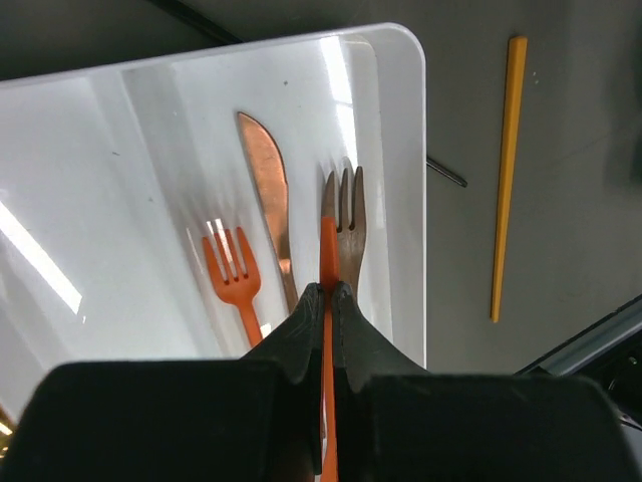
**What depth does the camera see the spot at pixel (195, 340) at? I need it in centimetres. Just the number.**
19.9

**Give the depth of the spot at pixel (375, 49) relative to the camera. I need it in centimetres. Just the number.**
17.0

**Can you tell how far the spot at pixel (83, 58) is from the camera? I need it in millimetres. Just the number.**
138

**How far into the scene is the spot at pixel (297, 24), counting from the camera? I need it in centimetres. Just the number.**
16.0

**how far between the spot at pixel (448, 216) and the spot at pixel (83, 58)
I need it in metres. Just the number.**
0.193

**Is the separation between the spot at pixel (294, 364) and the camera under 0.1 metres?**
yes

